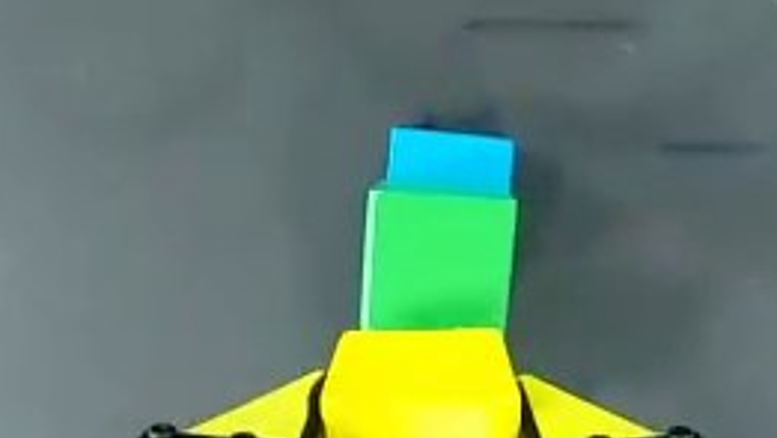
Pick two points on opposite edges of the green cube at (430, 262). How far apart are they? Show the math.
Real size ≈ 2.9 cm
Endpoints: (364, 258), (509, 268)
Apparent size = √((509 - 364)² + (268 - 258)²) = 145 px
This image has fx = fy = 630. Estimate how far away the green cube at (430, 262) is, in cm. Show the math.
Distance = focal length × real size / apparent size = 630 × 2.9 / 145 = 12.6 cm
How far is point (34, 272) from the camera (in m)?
0.186
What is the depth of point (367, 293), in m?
0.126
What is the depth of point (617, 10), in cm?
17.7
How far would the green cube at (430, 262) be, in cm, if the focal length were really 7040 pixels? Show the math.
Distance = focal length × real size / apparent size = 7040 × 2.9 / 145 = 140.8 cm
